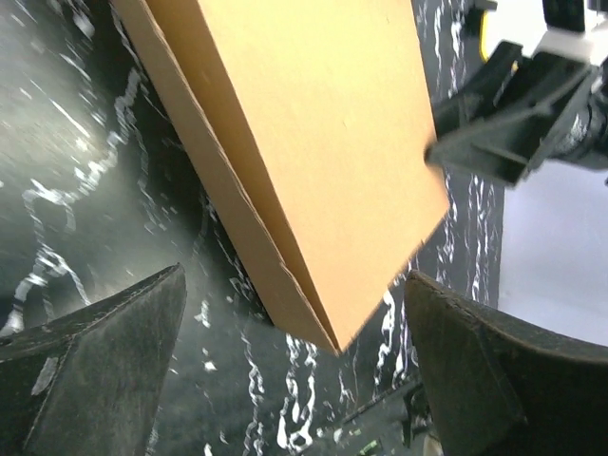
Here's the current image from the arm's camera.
Q: Report the depth value at pixel <66, 285>. Measure in mm. No need to be exact. Say it as you would aloud.
A: one hundred seventy-three millimetres
Q: Pixel <93, 47> is how far from pixel <576, 127> (mm)? No need to be exact. Say it as you would aloud.
A: three hundred forty-seven millimetres
Q: Tell me the distance from the camera to pixel <93, 47>. Measure in mm. No need to be exact. Say it as you would aloud.
A: one hundred seventy-five millimetres
